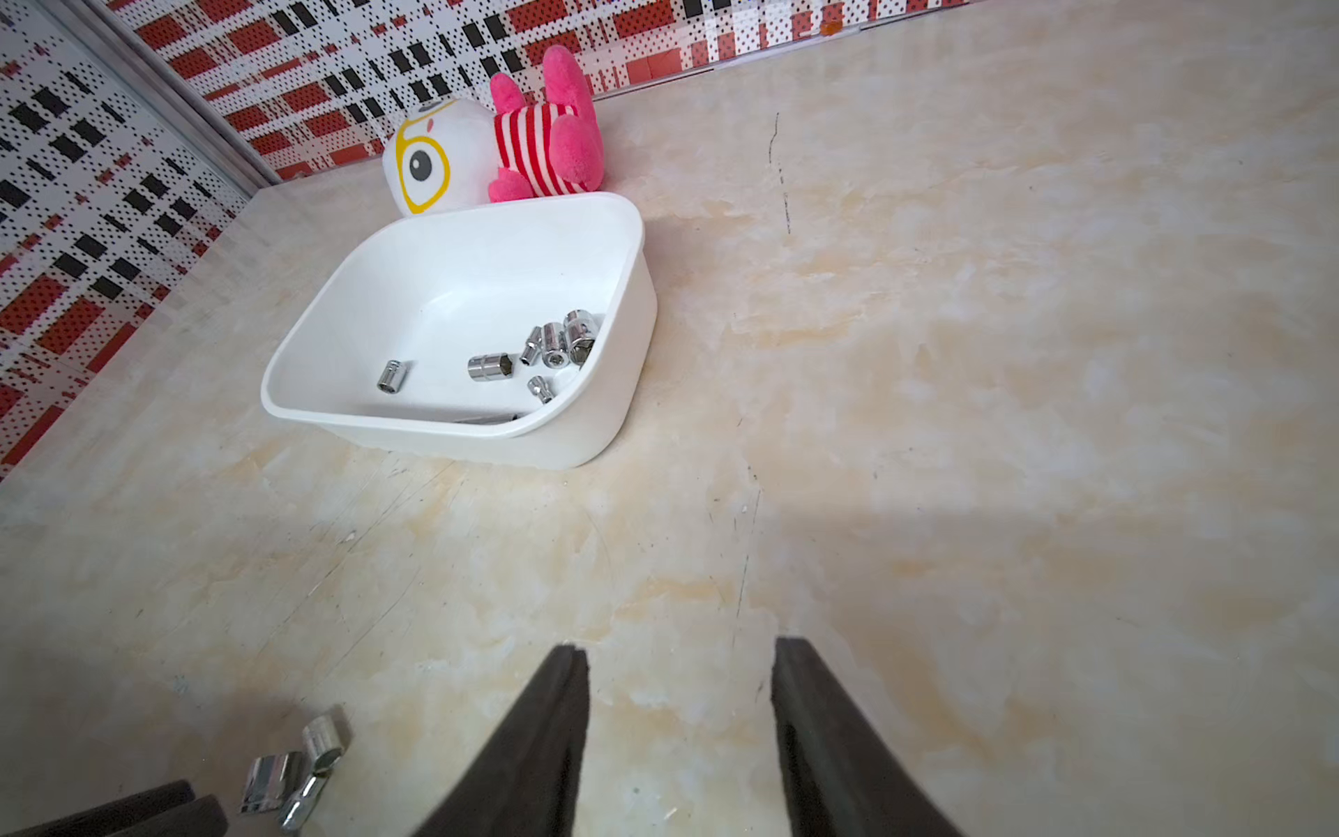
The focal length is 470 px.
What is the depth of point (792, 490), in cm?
23.5
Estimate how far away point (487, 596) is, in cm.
25.3
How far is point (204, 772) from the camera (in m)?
0.25
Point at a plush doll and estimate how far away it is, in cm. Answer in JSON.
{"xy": [462, 158], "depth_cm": 38.0}
